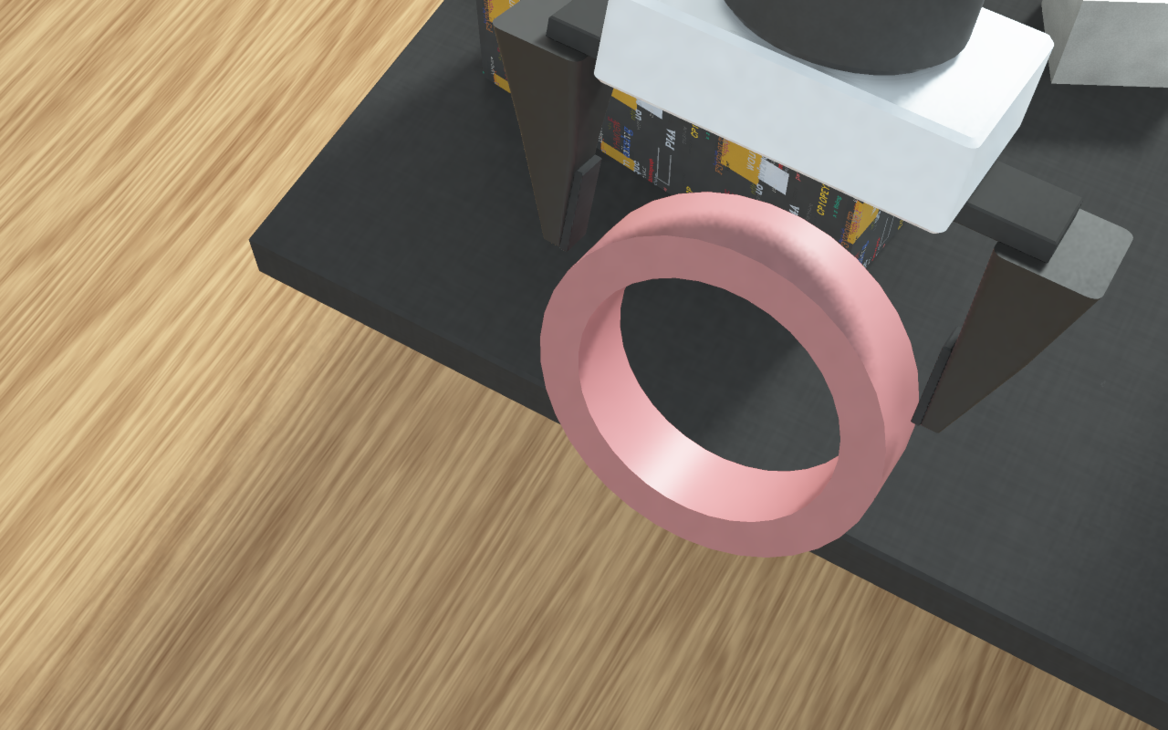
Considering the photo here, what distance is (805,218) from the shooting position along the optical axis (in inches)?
26.01

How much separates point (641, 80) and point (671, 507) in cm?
13.9

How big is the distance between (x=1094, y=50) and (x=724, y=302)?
213mm

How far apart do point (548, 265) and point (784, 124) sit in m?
0.369

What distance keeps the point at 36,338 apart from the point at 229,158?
0.269 m

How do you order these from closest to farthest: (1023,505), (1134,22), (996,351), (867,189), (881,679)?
(867,189)
(996,351)
(1023,505)
(1134,22)
(881,679)

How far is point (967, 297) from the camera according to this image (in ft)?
2.266

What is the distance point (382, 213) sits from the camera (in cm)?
71.5

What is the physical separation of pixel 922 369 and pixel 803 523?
27.1cm

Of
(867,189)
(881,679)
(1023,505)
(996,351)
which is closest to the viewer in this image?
(867,189)

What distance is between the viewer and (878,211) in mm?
655

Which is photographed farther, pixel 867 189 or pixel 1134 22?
pixel 1134 22

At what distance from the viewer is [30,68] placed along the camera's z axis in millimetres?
1684

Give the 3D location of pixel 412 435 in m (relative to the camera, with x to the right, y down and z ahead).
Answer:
(-0.159, 0.066, 1.464)

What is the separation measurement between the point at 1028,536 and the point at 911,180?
0.343 m

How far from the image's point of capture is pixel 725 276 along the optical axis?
1.272 ft

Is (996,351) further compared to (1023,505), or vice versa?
(1023,505)

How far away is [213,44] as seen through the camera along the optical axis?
5.577ft

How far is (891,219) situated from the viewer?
68.4 centimetres

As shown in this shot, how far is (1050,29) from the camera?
0.754 m

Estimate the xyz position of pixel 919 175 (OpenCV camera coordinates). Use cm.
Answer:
(6.9, -3.9, 32.6)

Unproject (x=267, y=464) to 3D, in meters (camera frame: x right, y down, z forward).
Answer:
(-0.290, 0.091, 1.450)

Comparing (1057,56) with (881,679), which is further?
(881,679)
